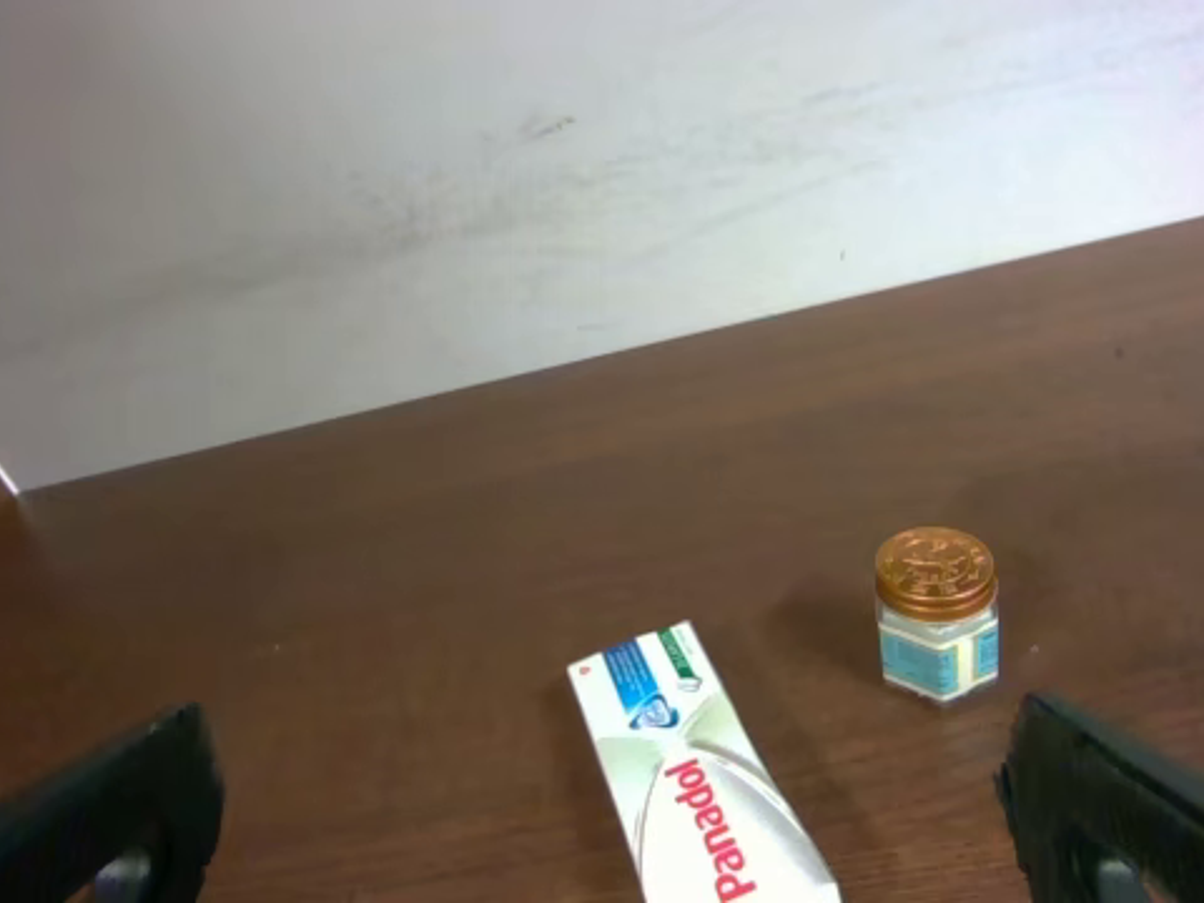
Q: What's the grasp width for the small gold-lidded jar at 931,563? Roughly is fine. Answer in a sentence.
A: From the image, the width of the small gold-lidded jar at 931,563 is estimated at 4 cm.
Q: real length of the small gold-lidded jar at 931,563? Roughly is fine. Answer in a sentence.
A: Along its longest axis, the small gold-lidded jar at 931,563 measures 6 cm.
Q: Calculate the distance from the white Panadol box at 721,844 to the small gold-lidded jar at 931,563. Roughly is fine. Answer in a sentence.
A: The straight-line distance between the white Panadol box at 721,844 and the small gold-lidded jar at 931,563 is 12 cm.
